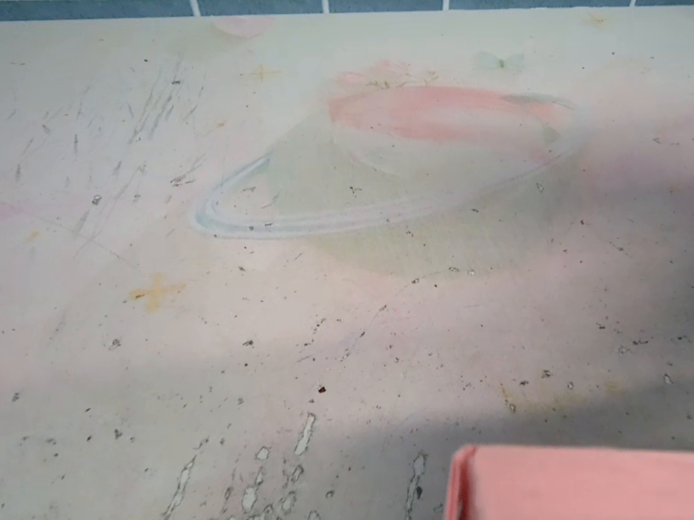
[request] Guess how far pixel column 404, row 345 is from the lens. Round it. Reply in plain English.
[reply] Maybe 0.21 metres.
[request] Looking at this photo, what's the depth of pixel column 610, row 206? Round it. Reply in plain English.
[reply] Roughly 0.26 metres.
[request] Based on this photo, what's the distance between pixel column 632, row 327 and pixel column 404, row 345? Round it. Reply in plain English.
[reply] It comes to 0.11 metres.
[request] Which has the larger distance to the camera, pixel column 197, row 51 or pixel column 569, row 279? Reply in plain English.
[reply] I think pixel column 197, row 51.
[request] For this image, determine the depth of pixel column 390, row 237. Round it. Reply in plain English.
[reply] Approximately 0.26 metres.
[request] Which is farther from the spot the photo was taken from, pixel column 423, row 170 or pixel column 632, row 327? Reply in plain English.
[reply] Pixel column 423, row 170 sits farther back.
